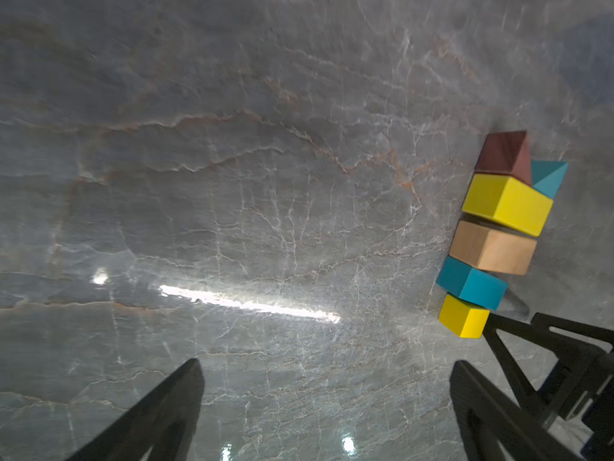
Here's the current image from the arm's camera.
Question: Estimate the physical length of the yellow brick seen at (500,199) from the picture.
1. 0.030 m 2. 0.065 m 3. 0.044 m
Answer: 2

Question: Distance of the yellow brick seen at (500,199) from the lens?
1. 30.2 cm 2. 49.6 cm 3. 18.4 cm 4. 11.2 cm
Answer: 3

